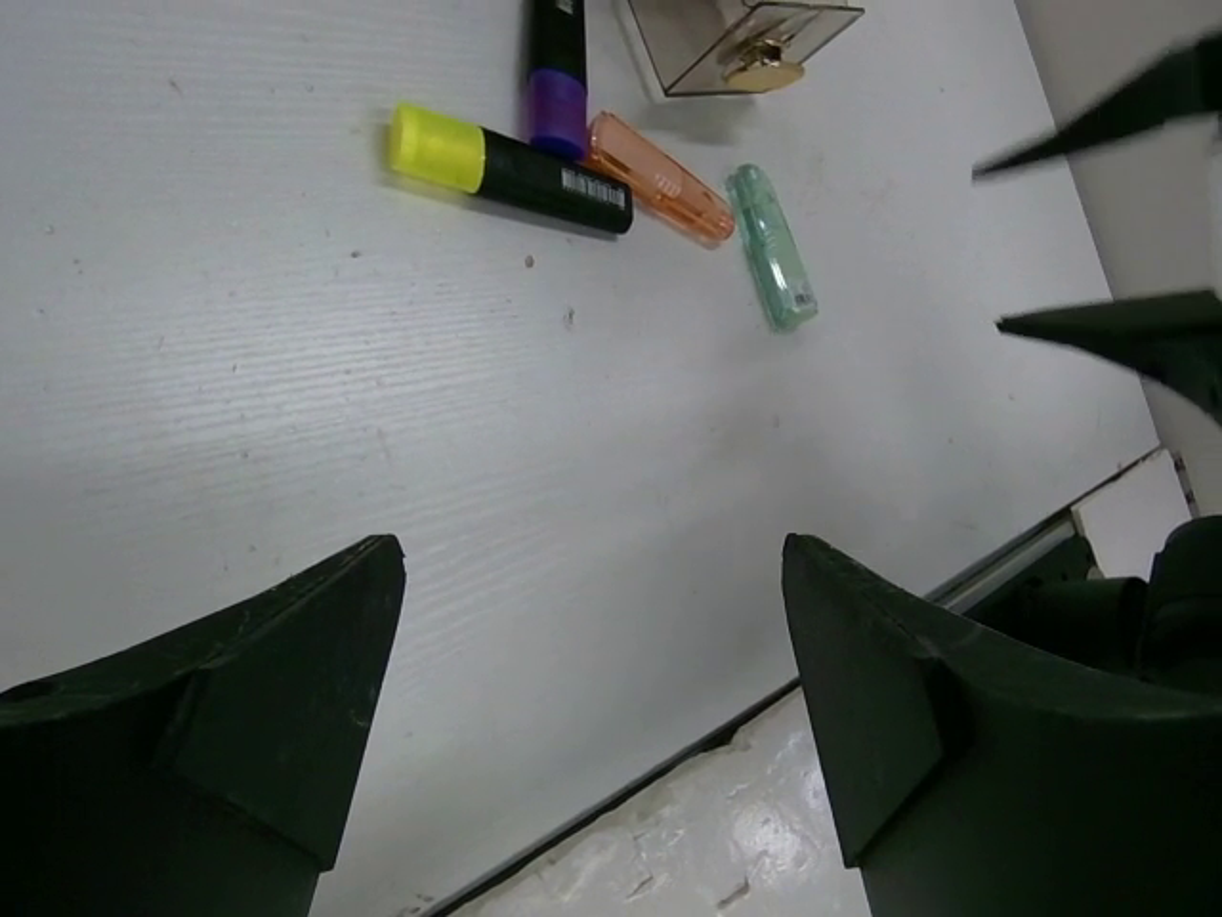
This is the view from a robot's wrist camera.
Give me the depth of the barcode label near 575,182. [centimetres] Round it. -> The barcode label near 575,182 sits about 31 centimetres away.
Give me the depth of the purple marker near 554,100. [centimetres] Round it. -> The purple marker near 554,100 sits about 31 centimetres away.
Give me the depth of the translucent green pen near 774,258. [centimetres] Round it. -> The translucent green pen near 774,258 sits about 37 centimetres away.
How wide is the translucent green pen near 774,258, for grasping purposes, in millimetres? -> It measures about 25 millimetres.
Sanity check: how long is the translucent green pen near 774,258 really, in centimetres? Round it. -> Around 9 centimetres long.
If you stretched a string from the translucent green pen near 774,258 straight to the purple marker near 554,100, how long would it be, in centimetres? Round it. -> approx 13 centimetres
